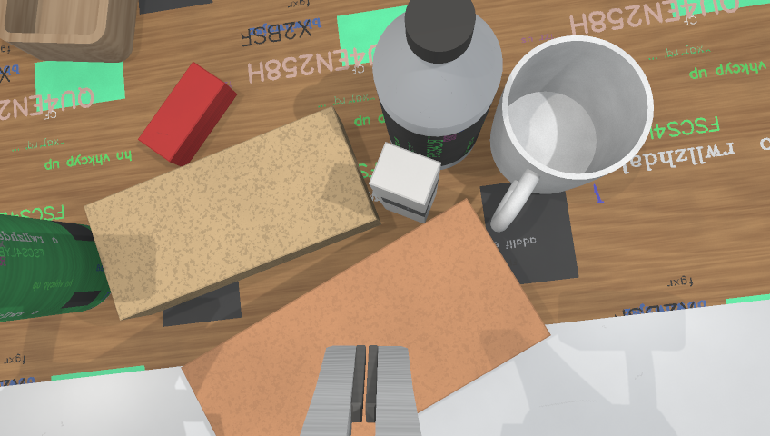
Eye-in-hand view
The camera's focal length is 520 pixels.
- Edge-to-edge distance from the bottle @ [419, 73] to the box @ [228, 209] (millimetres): 29
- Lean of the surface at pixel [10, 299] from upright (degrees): 0
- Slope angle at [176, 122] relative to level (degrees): 0
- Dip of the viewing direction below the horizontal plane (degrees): 83
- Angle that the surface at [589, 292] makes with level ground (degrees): 0
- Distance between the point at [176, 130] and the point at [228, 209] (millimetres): 77
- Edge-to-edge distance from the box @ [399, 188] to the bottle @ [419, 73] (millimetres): 13
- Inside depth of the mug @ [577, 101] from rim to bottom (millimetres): 80
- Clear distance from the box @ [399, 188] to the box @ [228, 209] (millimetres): 7
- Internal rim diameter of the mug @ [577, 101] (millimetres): 79
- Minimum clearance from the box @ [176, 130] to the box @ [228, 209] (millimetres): 12
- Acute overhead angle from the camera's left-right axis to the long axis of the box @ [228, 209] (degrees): 21
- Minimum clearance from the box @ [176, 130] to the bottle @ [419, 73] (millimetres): 119
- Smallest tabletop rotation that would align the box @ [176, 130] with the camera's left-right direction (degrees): 56
